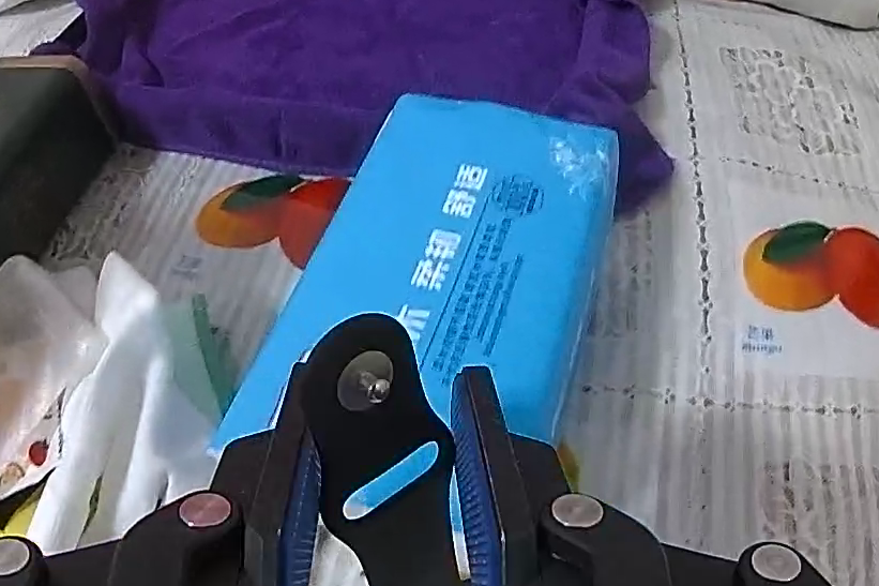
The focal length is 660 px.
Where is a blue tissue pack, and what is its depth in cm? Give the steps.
Pixel: (469, 229)
Endpoints: (308, 265), (581, 333)
Size in the image = sqrt((581 - 308)^2 + (333 - 265)^2) = 281 px
Actual size: about 8.8 cm
Depth = focal length * actual size / size in the image = 660 * 8.8 / 281 = 20.7 cm
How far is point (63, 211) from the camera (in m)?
0.315
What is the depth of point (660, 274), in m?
0.251
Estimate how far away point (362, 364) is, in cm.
10.9
